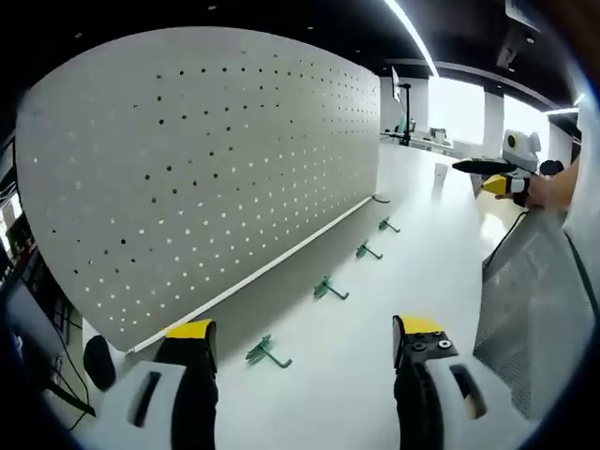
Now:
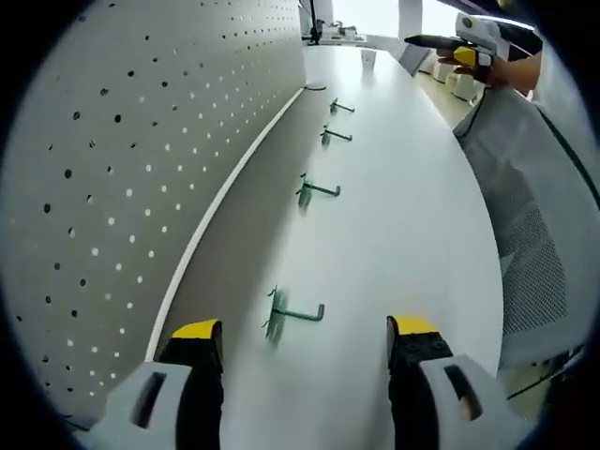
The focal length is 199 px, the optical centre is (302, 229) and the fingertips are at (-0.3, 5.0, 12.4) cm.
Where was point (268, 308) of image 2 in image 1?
[258, 345]
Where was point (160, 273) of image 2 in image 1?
[190, 299]
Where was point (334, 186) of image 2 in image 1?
[345, 291]
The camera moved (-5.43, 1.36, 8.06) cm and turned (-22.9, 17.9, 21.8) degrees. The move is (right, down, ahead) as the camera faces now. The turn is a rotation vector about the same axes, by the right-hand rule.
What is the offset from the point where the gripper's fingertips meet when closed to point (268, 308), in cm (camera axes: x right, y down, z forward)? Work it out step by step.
Match in image 1: (258, 345)
Lens distortion: too large to triangulate
Depth ≈ 15.7 cm
Right of the camera ≈ -2.9 cm
Down from the camera ≈ 6.7 cm
Offset = (right, down, depth) - fingertips = (-2.9, 6.7, 15.7) - (-0.3, 5.0, 12.4) = (-2.6, 1.7, 3.3) cm
If I closed now, would that point be between the fingertips? no
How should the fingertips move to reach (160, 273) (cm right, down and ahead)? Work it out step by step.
Match in image 1: (190, 299)
Lens distortion: too large to triangulate
Depth ≈ 14.8 cm
Right of the camera ≈ -13.3 cm
Down from the camera ≈ 4.1 cm
Offset = (right, down, depth) - fingertips = (-13.3, 4.1, 14.8) - (-0.3, 5.0, 12.4) = (-13.0, -0.9, 2.4) cm
If I closed now, would that point be between the fingertips? no
